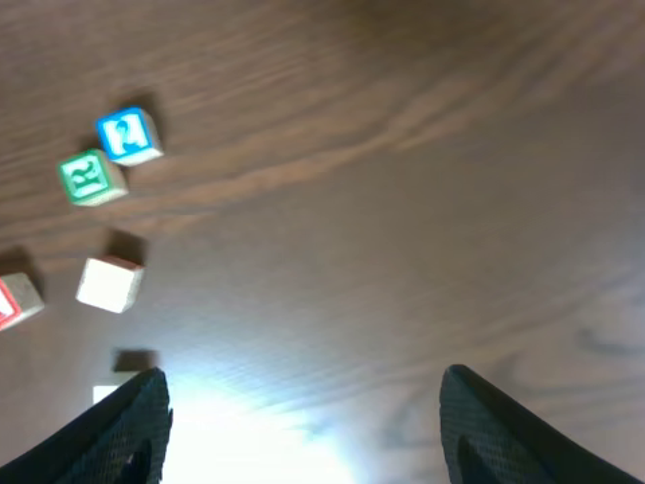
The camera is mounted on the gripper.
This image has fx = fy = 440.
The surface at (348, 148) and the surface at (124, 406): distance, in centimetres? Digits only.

28.0

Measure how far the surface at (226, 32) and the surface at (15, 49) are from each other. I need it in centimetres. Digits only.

15.4

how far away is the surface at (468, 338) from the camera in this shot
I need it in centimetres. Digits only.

34.8

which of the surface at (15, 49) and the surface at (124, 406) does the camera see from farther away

surface at (15, 49)

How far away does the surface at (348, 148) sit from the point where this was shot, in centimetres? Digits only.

33.0

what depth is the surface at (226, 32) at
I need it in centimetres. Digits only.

31.6

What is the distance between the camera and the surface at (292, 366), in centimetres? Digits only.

33.5

